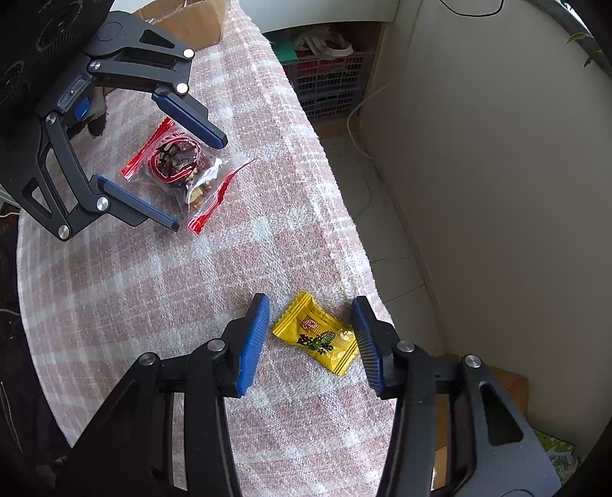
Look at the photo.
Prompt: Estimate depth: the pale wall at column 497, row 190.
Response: 328 millimetres

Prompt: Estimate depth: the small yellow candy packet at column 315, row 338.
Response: 116 millimetres

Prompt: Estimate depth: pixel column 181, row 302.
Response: 119 millimetres

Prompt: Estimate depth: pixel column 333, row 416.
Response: 112 millimetres

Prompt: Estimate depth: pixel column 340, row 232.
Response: 129 millimetres

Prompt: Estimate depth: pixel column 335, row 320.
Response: 118 millimetres

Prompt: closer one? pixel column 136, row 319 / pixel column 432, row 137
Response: pixel column 136, row 319

